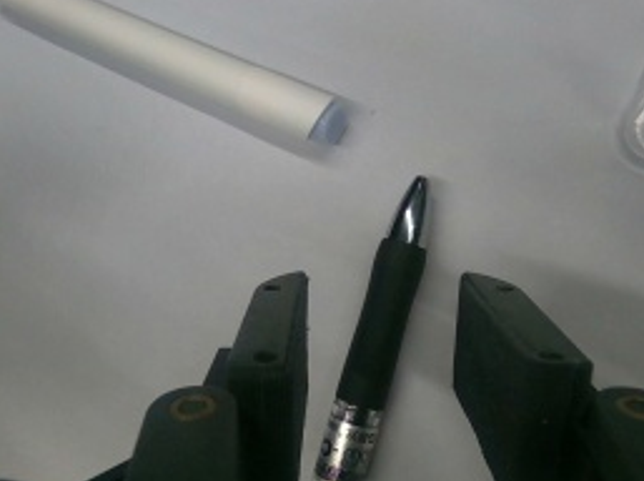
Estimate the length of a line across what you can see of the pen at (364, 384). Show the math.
Real size: about 1.1 cm
Edges: (342, 378), (388, 392)
Apparent size = sqrt((388 - 342)^2 + (392 - 378)^2) = 48 px
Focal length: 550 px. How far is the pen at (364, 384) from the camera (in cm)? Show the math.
Depth = focal length * real size / apparent size = 550 * 1.1 / 48 = 12.6 cm
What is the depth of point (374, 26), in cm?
14.1
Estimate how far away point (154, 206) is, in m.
0.161
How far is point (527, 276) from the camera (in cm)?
12.2
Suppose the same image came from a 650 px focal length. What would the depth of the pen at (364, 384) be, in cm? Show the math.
Depth = focal length * real size / apparent size = 650 * 1.1 / 48 = 14.9 cm
